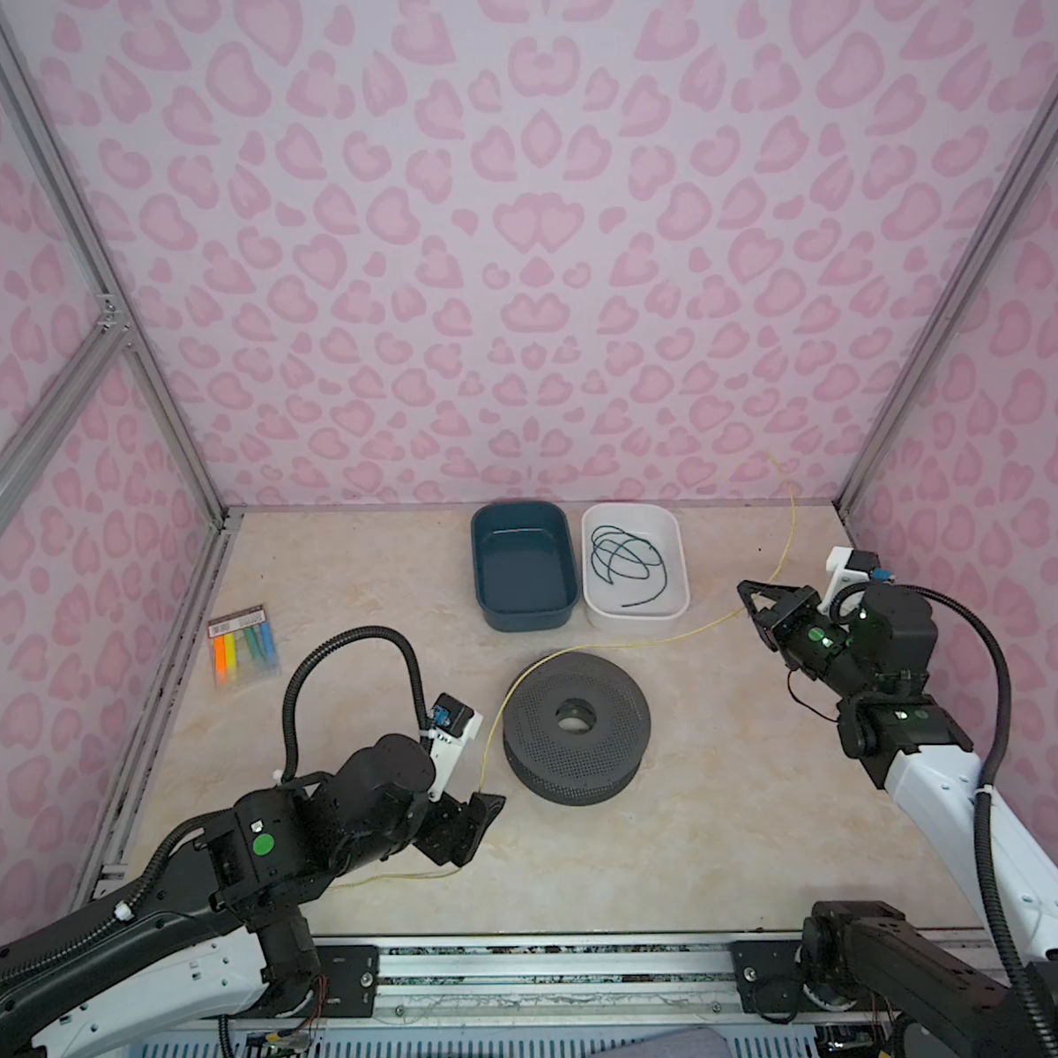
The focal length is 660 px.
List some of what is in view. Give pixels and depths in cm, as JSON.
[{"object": "dark teal plastic tray", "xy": [526, 550], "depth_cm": 117.1}, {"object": "black perforated cable spool", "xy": [584, 750], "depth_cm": 86.0}, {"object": "white plastic tray", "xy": [635, 572], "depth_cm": 112.4}, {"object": "dark green cable", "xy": [661, 557], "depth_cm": 115.2}]
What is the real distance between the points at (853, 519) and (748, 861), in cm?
72.7
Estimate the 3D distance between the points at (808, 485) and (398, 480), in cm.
76.8
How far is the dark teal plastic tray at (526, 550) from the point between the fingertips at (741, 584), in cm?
44.7
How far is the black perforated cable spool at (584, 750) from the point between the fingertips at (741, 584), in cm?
29.1
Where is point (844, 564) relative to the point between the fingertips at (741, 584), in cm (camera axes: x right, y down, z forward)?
8.6, -2.5, -7.2
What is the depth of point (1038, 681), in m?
0.84
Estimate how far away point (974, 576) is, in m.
0.95
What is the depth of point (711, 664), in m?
1.02
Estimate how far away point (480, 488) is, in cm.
124.0
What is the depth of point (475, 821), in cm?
62.4
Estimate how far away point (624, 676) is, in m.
0.93
